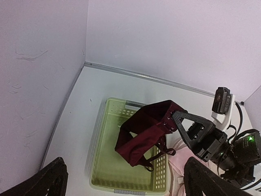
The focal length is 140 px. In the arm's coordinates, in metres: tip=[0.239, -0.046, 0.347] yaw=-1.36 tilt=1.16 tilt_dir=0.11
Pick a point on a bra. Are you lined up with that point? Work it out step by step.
Bra: at (148, 128)
Where the gripper would land if lowered straight down: (102, 185)
Gap right in the picture ≈ 0.077 m
Gap up in the picture ≈ 0.108 m
Picture right, in the arm's axes = (cos(yaw), sin(yaw)) = (cos(-1.36), sin(-1.36)) = (0.209, -0.978)
Picture up, in the arm's axes = (-sin(yaw), cos(yaw)) = (0.978, 0.209)
Move = gap right × picture right + gap up × picture up = 0.077 × (0.209, -0.978) + 0.108 × (0.978, 0.209) = (0.122, -0.053) m
Goal = tip + move = (0.239, -0.046) + (0.122, -0.053) = (0.361, -0.099) m
Length of the move = √(0.122² + (-0.053)²) = 0.133 m
Lined up (within 0.02 m)? 0.133 ≥ 0.02, so no
